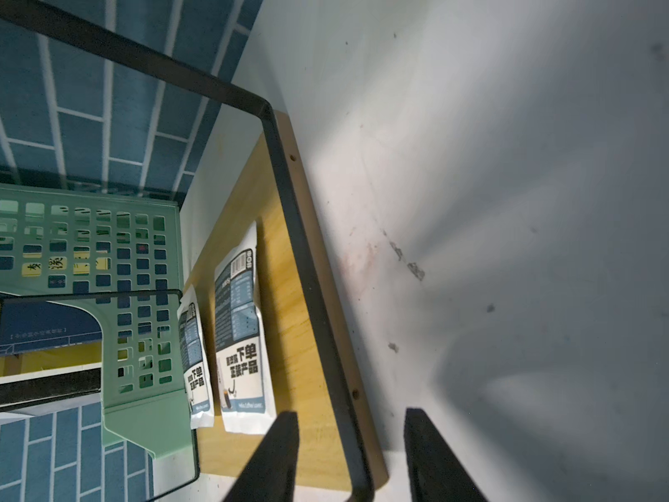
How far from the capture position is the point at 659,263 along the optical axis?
0.195ft

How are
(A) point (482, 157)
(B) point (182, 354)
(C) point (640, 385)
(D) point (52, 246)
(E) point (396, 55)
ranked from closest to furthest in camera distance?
(C) point (640, 385) → (A) point (482, 157) → (E) point (396, 55) → (B) point (182, 354) → (D) point (52, 246)

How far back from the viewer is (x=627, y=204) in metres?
0.064

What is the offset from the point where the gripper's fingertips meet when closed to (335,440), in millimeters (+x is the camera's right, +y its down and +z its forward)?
(-3, 27, 32)

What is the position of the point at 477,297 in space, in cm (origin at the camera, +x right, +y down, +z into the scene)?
(4.6, 1.4, 8.9)

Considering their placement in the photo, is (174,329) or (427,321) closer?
(427,321)

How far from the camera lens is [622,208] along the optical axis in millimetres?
64

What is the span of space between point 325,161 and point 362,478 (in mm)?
138

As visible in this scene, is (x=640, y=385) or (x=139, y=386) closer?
(x=640, y=385)

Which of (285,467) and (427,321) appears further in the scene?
(427,321)

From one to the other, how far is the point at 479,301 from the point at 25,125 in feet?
1.476

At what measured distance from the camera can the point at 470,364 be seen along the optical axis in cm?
9.0

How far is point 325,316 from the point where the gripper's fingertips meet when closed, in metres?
0.047

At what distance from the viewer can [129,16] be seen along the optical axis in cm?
23.9

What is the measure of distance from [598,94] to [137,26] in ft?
1.055

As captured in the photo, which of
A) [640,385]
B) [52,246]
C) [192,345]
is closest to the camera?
[640,385]

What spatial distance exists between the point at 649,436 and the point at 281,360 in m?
0.147

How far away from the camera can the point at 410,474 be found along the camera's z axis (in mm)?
86

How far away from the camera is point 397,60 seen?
0.386 ft

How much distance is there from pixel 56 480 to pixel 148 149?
0.726 meters

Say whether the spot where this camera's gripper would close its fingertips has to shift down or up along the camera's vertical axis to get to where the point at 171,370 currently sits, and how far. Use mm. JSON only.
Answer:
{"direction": "down", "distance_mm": 96}

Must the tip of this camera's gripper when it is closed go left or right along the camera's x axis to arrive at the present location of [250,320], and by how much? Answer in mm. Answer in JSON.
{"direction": "left", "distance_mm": 55}

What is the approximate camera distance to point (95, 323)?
1.280 ft

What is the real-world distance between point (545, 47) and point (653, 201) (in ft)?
0.154

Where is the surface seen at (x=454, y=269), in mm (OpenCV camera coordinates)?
(41, 6, 96)

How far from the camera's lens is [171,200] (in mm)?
470

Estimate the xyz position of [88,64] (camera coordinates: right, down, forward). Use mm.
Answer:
(-223, -157, 267)
